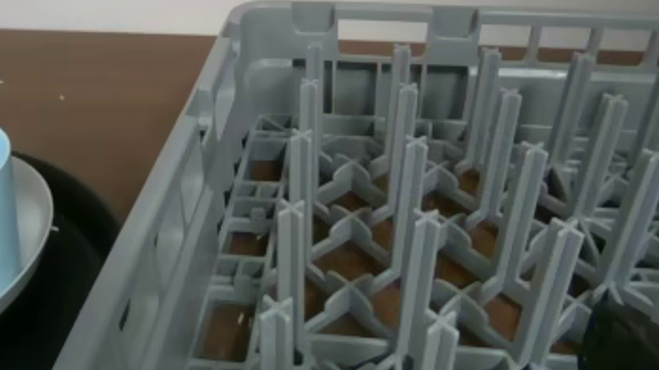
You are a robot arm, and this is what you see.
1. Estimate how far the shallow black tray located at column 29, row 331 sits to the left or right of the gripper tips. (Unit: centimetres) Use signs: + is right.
-12.4
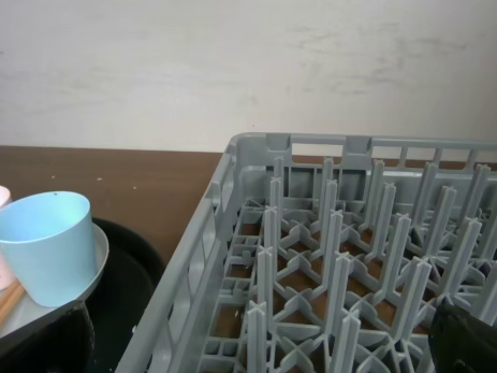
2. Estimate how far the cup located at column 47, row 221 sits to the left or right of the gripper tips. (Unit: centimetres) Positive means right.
-18.5
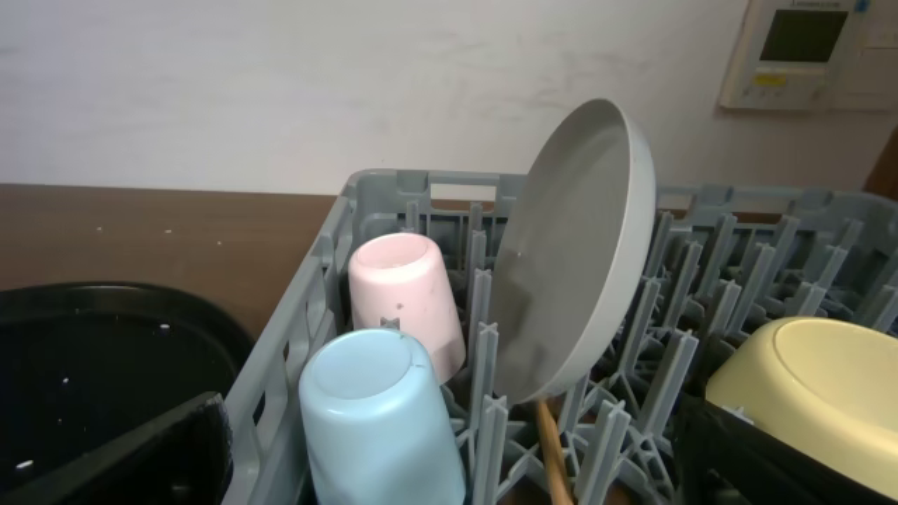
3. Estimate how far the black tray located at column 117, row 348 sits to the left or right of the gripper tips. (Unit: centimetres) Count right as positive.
-25.2
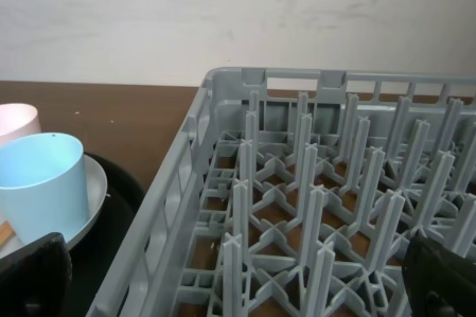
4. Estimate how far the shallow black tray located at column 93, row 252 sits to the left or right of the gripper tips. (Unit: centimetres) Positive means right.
-12.4
